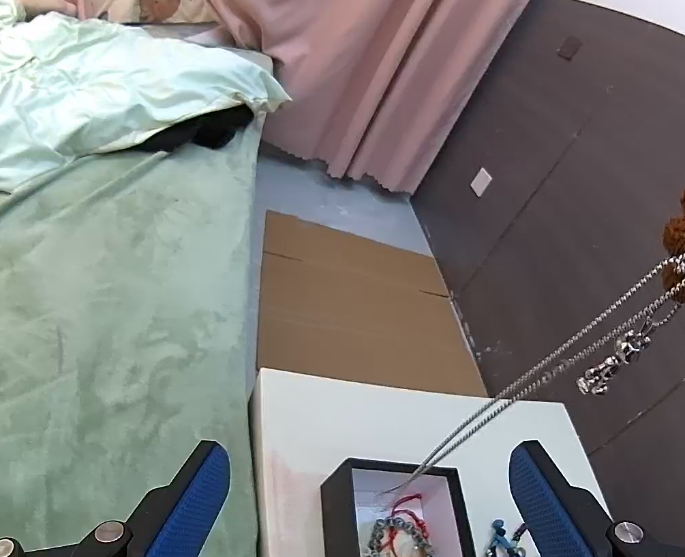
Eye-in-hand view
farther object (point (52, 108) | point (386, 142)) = point (386, 142)
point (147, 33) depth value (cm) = 89.7
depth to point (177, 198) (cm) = 55.3
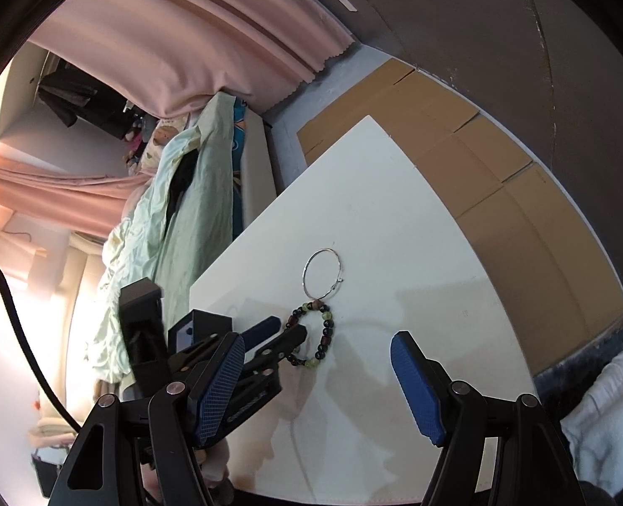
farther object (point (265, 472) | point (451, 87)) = point (451, 87)
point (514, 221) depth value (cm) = 47.5
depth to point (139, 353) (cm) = 11.5
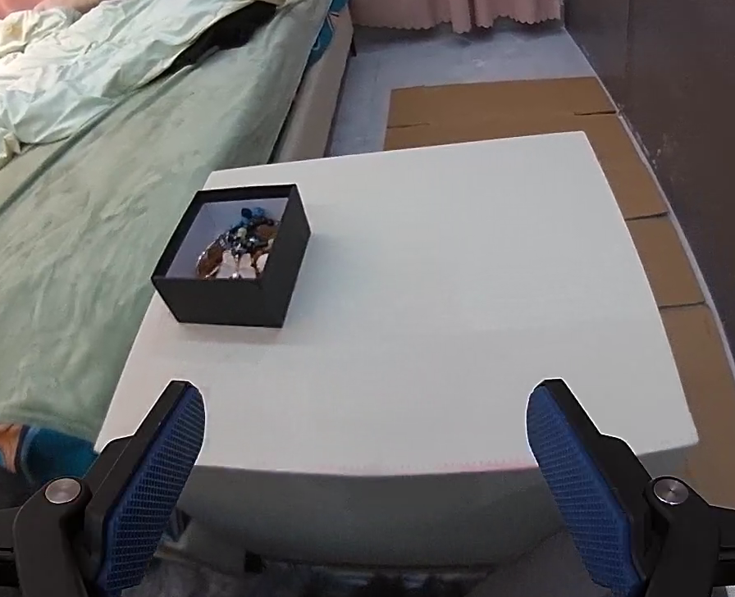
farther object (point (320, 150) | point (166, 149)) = point (320, 150)
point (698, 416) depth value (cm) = 68.9
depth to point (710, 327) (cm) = 77.9
